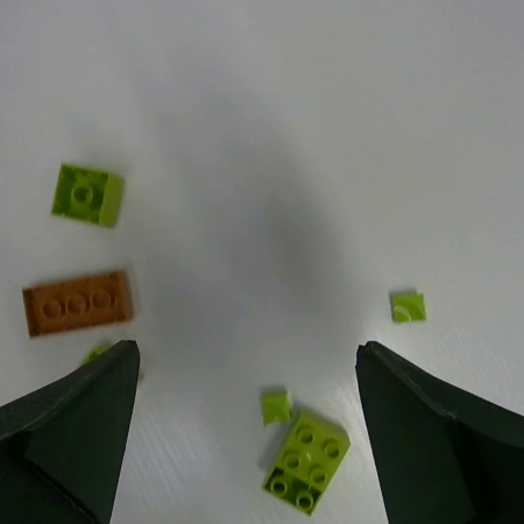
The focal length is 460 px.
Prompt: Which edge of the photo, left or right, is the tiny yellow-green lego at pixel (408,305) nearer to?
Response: Right

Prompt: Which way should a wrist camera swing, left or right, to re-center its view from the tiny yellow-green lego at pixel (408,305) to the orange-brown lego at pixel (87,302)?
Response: Left

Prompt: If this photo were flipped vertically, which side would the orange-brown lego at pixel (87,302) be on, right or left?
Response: Left

